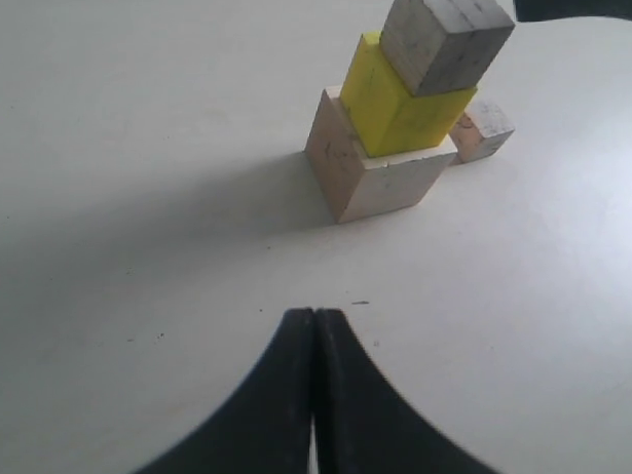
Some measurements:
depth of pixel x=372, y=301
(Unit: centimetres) The camera is 39.2 cm from pixel x=372, y=301.
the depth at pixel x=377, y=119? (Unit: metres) Pixel x=377, y=119 sits about 0.334 m away.
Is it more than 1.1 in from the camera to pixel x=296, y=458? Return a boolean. True
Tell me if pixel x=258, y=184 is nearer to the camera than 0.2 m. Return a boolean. False
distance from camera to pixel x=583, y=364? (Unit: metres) Maybe 0.405 m.
